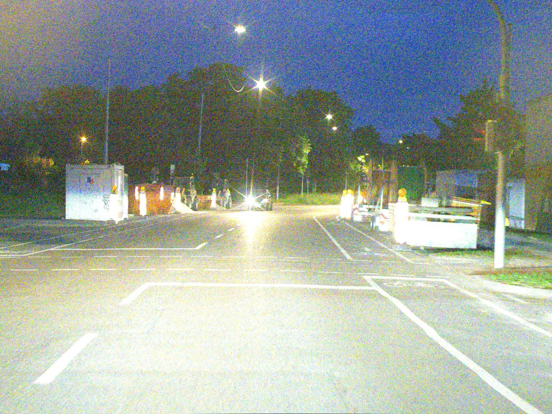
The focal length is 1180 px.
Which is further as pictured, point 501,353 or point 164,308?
point 164,308

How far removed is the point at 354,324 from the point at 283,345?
196cm

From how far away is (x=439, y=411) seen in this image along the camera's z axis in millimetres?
8014

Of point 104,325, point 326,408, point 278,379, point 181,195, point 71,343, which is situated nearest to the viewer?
point 326,408

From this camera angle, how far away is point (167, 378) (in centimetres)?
924

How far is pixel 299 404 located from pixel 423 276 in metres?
12.4

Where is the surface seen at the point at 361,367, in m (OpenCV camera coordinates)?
(0.72, 1.33, 9.89)

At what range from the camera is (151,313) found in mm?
13450

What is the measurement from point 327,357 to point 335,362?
195 millimetres

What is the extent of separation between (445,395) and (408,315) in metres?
5.15

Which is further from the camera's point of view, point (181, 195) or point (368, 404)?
point (181, 195)

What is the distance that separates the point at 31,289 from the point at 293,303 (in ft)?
12.6

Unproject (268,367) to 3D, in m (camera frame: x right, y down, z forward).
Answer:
(-0.06, 1.32, 9.78)

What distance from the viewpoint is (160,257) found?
23.2m

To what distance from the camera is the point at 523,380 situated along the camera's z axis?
9.46 m

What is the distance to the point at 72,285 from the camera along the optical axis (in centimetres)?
1696

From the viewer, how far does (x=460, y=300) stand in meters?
15.9

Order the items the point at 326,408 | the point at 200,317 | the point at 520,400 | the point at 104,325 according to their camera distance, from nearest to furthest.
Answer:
the point at 326,408
the point at 520,400
the point at 104,325
the point at 200,317

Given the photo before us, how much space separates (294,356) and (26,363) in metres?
2.29

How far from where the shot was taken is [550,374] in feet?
32.2

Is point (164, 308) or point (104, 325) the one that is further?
point (164, 308)

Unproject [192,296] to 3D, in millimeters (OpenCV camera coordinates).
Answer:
(-1094, 1166, 15464)

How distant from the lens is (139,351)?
10568 mm
